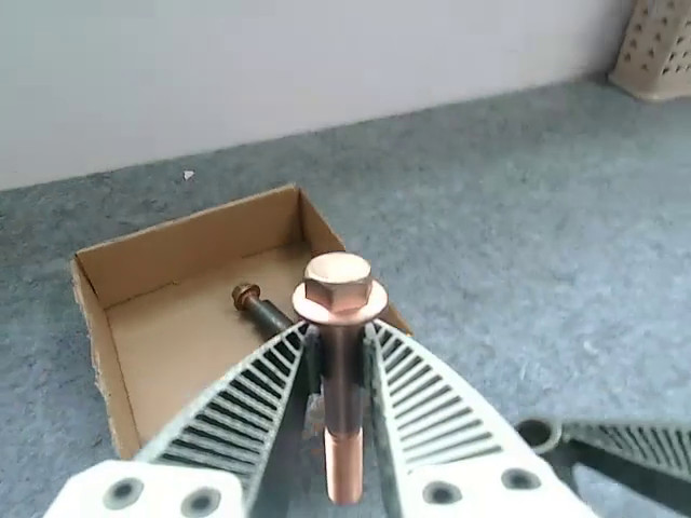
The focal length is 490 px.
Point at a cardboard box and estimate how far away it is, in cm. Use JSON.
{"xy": [154, 286], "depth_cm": 34.0}
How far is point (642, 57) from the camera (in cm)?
53.1
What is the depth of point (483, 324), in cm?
33.2
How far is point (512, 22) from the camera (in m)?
0.498
